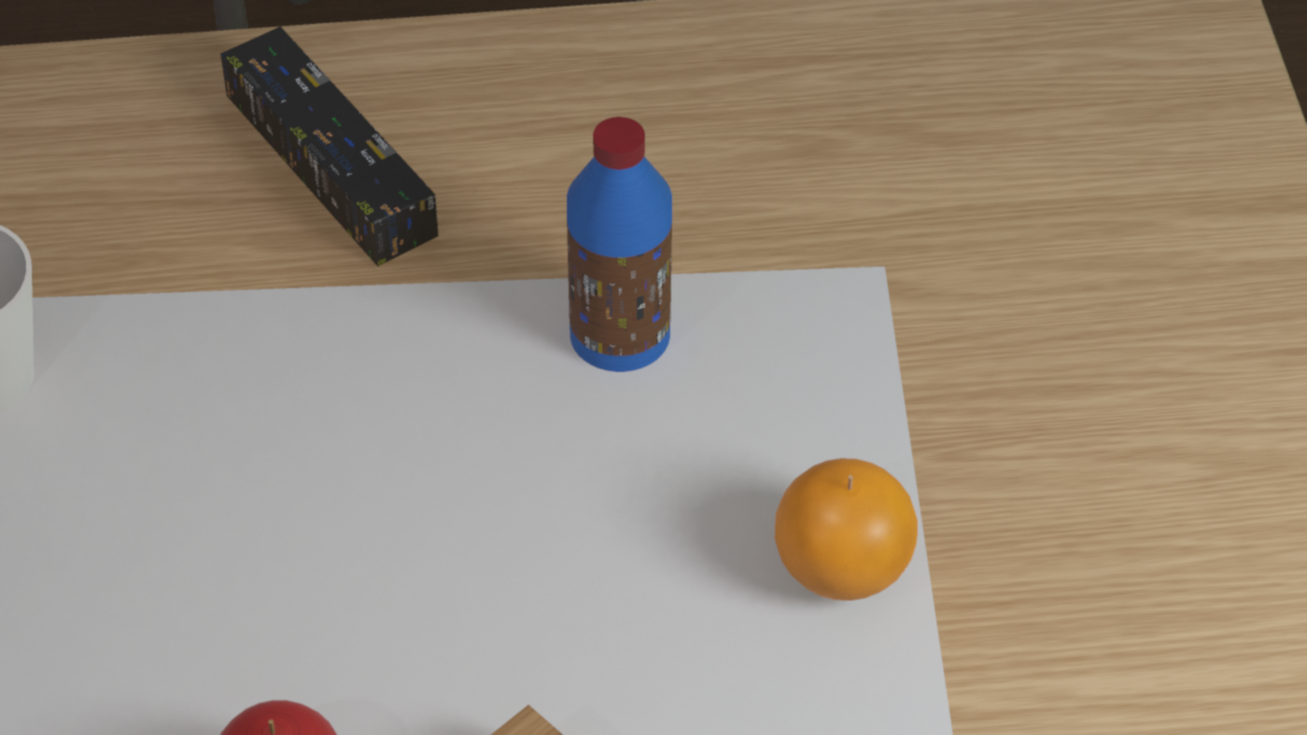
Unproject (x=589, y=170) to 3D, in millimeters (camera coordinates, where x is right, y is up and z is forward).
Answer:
(-37, 114, 1668)

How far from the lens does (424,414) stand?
1738 mm

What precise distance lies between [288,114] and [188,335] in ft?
0.551

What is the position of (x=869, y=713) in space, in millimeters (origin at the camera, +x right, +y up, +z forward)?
(120, -192, 1599)

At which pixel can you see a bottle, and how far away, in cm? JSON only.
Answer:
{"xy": [619, 253], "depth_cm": 168.0}

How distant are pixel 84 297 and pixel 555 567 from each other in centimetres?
36.4

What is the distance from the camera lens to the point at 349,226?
71.89 inches

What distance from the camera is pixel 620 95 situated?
1.919m

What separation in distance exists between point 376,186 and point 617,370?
197 mm

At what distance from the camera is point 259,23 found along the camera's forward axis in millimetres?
3110

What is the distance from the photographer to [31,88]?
6.303 ft

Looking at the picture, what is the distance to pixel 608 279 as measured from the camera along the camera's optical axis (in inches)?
66.83

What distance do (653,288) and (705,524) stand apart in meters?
0.145

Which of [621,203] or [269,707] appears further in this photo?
[621,203]

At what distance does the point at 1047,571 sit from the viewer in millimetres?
1664

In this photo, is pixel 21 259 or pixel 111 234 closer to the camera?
pixel 21 259

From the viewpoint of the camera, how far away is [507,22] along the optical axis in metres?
1.965

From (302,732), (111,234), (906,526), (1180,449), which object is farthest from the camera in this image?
(111,234)
